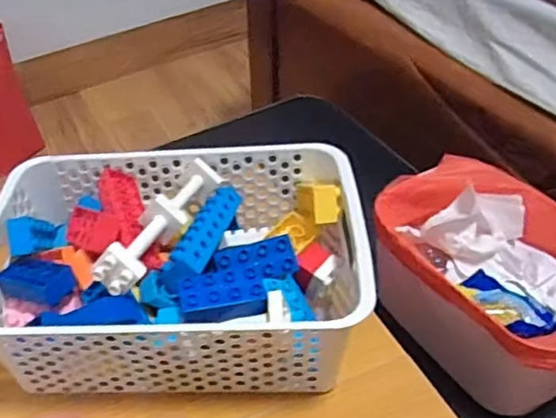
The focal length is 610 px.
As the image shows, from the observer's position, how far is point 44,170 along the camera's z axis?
0.56m

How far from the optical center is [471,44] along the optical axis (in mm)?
914

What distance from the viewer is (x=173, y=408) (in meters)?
0.49

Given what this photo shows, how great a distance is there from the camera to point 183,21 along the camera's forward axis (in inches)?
81.42

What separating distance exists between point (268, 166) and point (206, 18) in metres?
1.60

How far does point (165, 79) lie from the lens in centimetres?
198.2

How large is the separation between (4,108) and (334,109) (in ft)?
2.88

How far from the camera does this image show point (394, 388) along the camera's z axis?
0.50 meters

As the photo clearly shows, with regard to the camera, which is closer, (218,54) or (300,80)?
(300,80)

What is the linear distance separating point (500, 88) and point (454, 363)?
0.39 meters

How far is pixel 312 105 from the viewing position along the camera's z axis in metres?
1.27

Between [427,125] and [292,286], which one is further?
[427,125]

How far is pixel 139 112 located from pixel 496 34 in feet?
3.88

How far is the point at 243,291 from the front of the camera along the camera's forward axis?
0.44 m

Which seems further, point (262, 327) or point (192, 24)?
point (192, 24)

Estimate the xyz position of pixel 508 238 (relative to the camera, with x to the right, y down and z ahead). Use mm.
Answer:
(266, 35, 754)

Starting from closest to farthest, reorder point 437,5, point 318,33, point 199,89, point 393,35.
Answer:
point 437,5 < point 393,35 < point 318,33 < point 199,89

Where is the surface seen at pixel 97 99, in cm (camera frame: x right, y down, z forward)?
(-57.9, -35.0, 189.8)

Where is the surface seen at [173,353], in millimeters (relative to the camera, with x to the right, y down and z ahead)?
(-78, 108, 446)

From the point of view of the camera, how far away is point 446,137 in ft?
3.29

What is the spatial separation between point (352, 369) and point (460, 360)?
20.9 centimetres

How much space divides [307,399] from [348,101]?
80.8 cm

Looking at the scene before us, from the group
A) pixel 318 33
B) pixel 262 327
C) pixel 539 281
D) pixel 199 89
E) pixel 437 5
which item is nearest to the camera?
pixel 262 327
